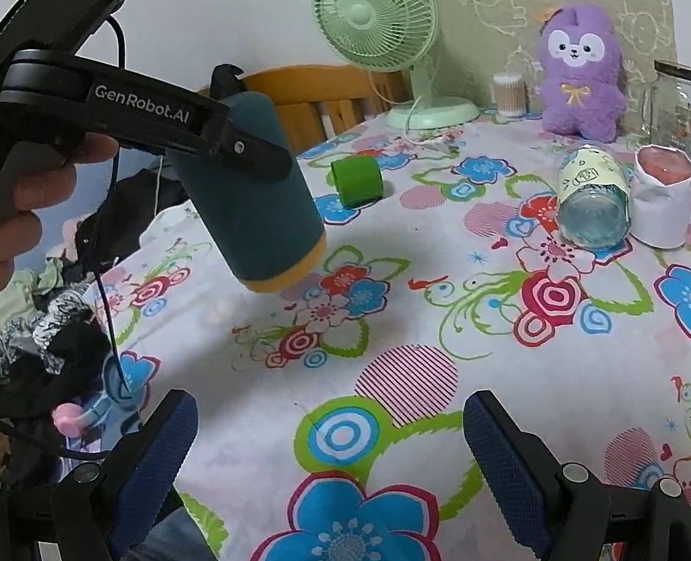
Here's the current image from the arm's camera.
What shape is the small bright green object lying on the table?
A short cylinder
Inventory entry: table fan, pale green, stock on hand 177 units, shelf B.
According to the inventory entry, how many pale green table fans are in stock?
177 units
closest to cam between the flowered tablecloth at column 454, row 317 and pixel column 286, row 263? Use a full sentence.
Comparing how far the flowered tablecloth at column 454, row 317 and pixel column 286, row 263 are from the camera, the nearer is pixel column 286, row 263.
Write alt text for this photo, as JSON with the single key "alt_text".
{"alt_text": "A hand-held gripper over a table with a fan, a purple plush toy and a few containers at the far side."}
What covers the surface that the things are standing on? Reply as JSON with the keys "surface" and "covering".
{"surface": "table", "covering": "white cloth with a colourful flower pattern"}
